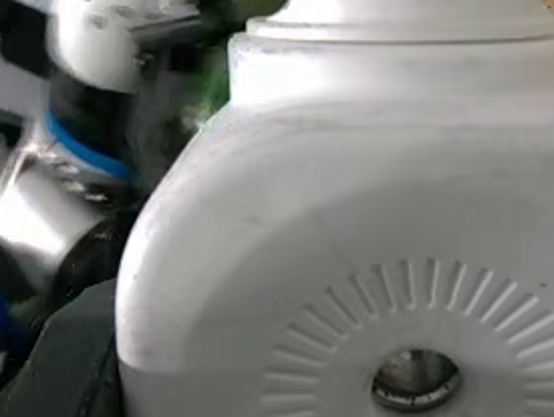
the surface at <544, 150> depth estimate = 65mm
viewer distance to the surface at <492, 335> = 70mm
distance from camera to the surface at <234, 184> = 67mm
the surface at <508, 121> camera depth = 66mm
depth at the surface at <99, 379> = 73mm
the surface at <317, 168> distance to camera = 66mm
